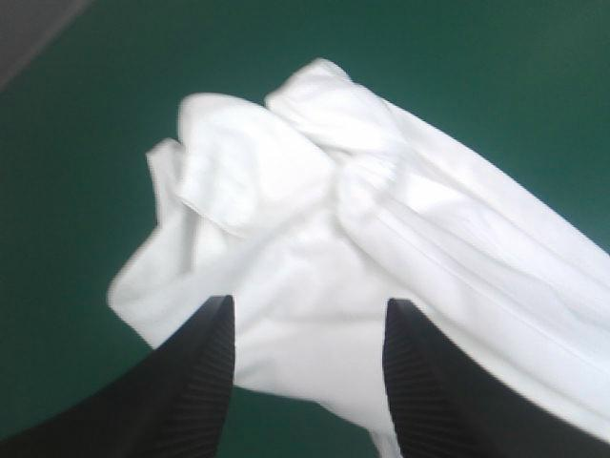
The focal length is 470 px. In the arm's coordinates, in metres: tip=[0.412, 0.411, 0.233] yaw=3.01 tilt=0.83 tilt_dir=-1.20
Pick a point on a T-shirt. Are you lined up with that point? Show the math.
T-shirt: pixel (315, 229)
Going straight down, the gripper lands at: (432, 354)
Offset right in the picture ≈ -0.064 m
Offset up in the picture ≈ 0.071 m
Picture right, in the arm's axes = (cos(yaw), sin(yaw)) = (cos(3.01), sin(3.01)) = (-0.991, 0.131)
Picture up, in the arm's axes = (-sin(yaw), cos(yaw)) = (-0.131, -0.991)
Move = offset right · picture right + offset up · picture up = -0.064 · (-0.991, 0.131) + 0.071 · (-0.131, -0.991) = (0.054, -0.079) m
New position = tip + move = (0.412, 0.411) + (0.054, -0.079) = (0.466, 0.332) m
Distance to move = √(0.054² + (-0.079)²) = 0.096 m
Lined up (within 0.02 m)? 0.096 ≥ 0.02, so no
